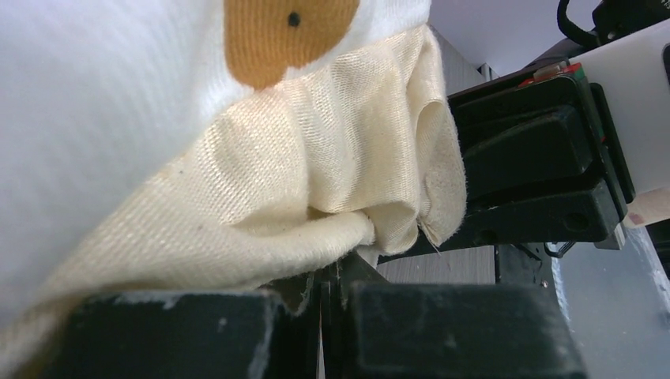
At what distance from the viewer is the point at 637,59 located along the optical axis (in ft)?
0.360

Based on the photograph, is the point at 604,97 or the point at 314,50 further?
the point at 604,97

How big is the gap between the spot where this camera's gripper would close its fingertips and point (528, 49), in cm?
66.6

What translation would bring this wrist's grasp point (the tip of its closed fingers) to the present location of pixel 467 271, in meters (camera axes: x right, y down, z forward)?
(0.133, 0.061, 0.184)

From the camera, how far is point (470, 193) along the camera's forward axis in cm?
13.3

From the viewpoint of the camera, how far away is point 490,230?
0.137 meters

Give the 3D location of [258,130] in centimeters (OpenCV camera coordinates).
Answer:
(-1.4, -1.1, 6.2)

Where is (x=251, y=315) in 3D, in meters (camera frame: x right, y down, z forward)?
(-0.008, 0.012, 0.032)

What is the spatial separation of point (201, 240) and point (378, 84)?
0.065 metres

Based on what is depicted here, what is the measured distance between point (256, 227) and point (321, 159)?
24 millimetres

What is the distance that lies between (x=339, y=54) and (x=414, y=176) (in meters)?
0.044

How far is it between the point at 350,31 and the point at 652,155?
117mm

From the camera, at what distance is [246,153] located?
0.061 metres

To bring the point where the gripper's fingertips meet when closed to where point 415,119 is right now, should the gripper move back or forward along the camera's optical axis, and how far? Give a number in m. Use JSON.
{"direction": "back", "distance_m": 0.042}

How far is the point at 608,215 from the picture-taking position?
0.116m

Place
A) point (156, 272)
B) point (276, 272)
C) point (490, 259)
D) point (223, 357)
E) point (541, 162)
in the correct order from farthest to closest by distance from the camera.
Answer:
point (490, 259) → point (541, 162) → point (276, 272) → point (156, 272) → point (223, 357)

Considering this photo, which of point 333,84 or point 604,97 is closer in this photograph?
point 333,84

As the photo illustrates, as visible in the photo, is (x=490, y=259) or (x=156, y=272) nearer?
(x=156, y=272)

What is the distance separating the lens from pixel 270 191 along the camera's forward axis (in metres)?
0.066

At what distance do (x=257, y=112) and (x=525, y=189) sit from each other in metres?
0.106

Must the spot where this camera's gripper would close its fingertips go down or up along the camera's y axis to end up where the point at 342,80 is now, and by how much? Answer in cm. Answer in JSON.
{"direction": "up", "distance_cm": 4.6}

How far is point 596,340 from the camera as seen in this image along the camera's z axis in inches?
16.72

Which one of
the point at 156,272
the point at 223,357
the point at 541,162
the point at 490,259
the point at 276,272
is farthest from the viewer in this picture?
the point at 490,259

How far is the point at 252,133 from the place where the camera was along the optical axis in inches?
2.42

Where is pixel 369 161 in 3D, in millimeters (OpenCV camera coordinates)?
(10, -9, 102)

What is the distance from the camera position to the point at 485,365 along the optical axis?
0.030 meters

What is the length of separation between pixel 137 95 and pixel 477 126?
127 mm
